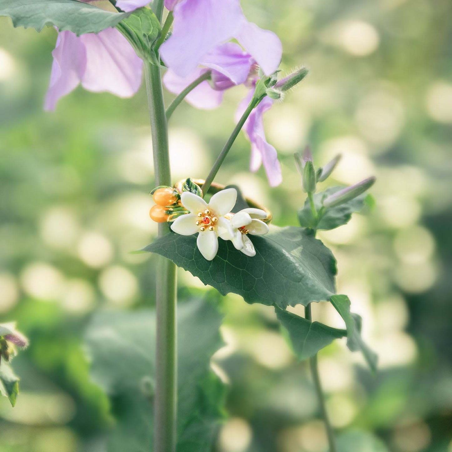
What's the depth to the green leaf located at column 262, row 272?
about 13.5 centimeters
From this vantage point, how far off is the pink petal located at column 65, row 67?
about 15.2 centimeters
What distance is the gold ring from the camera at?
about 15.3 centimeters
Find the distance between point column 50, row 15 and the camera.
about 12.9 centimeters
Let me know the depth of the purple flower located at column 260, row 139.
about 14.7 centimeters
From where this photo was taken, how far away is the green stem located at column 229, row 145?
about 13.9 centimeters
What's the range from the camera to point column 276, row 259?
about 13.5 centimeters
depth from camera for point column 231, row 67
about 14.7 centimeters
